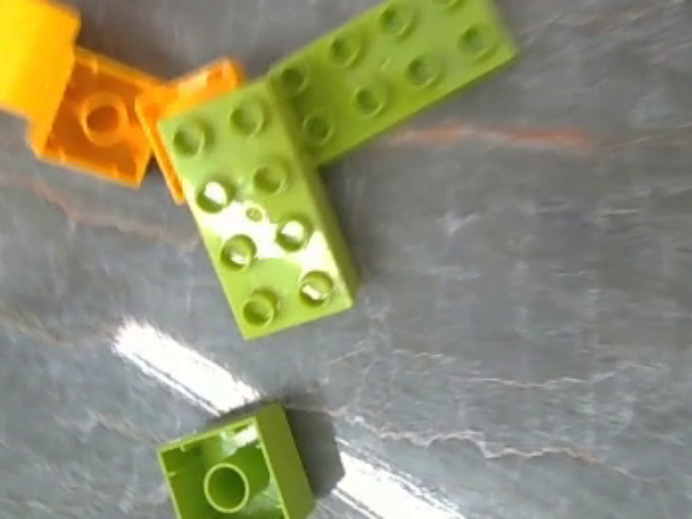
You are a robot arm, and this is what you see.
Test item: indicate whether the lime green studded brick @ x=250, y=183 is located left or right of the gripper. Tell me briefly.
Left.
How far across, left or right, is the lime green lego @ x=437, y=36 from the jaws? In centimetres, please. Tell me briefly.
2.5 cm right or so.
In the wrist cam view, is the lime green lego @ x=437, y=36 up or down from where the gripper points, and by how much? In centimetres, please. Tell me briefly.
Approximately 1.8 cm up.
